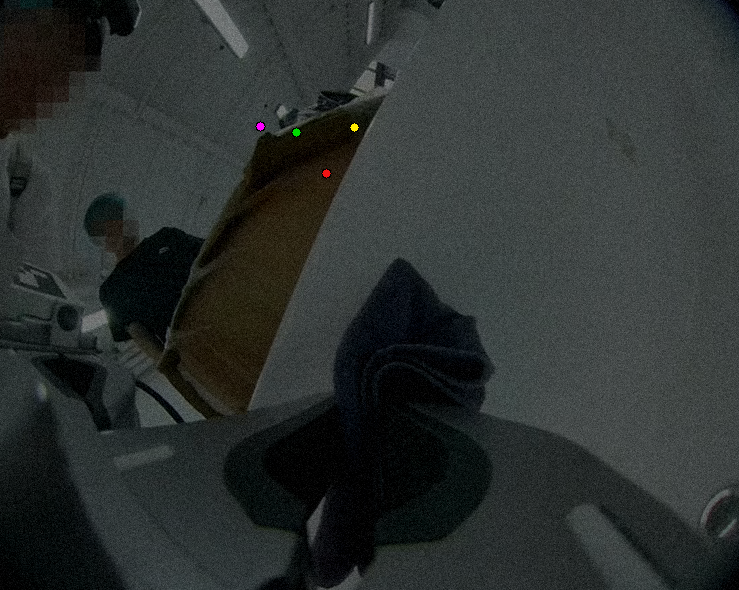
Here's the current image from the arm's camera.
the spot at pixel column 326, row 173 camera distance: 18.7 centimetres.
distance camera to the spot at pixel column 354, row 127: 17.2 centimetres.
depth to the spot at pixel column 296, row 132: 16.5 centimetres.
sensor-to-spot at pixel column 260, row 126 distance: 253.4 centimetres.
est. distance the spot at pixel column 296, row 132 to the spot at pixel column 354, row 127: 5.9 centimetres.
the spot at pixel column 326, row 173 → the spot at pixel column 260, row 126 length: 396.3 centimetres.
